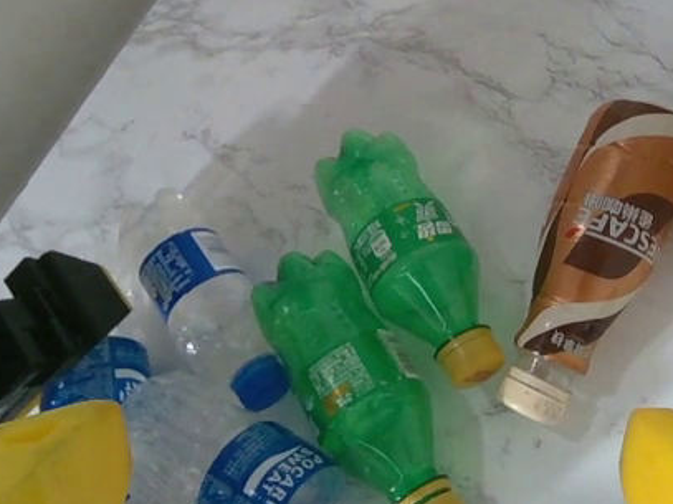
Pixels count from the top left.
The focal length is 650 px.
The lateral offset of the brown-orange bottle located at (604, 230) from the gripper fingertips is 10.7 cm to the right.
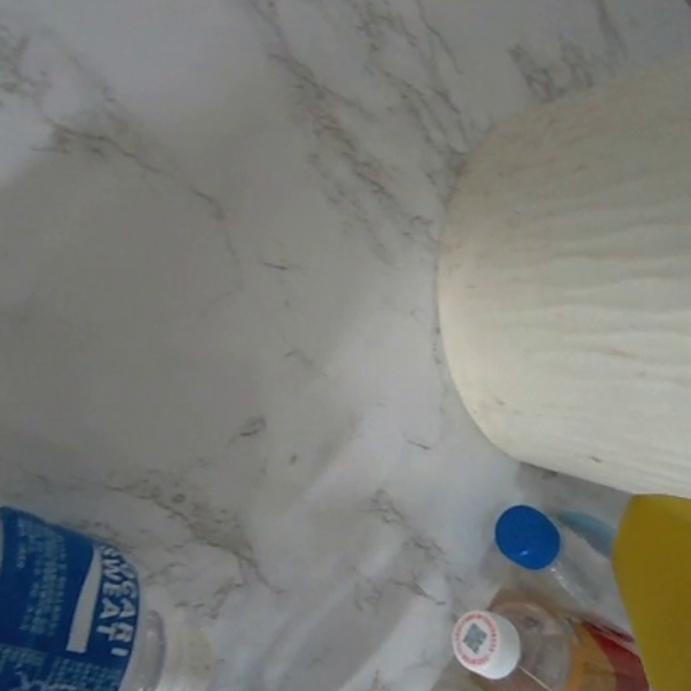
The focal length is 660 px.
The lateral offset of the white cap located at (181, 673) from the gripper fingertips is 3.9 cm to the left.
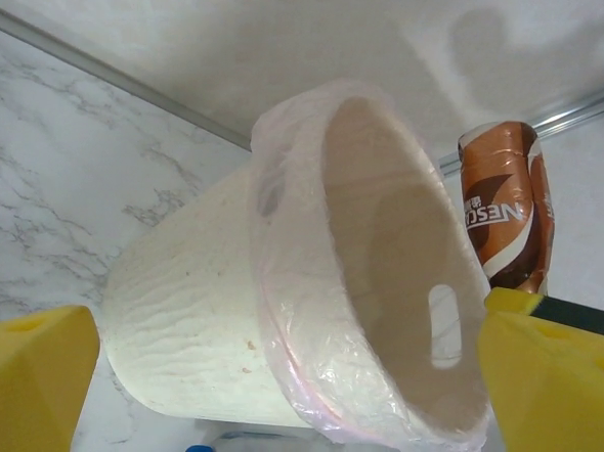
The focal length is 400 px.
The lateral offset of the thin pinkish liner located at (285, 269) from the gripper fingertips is 0.2 cm to the left.
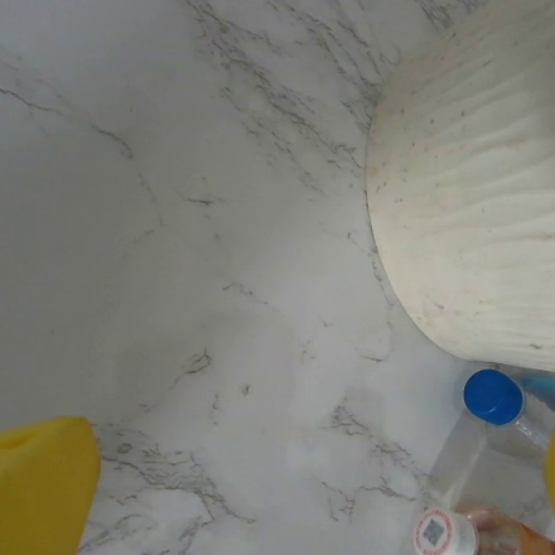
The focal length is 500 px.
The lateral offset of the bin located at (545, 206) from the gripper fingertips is 8.8 cm to the right.
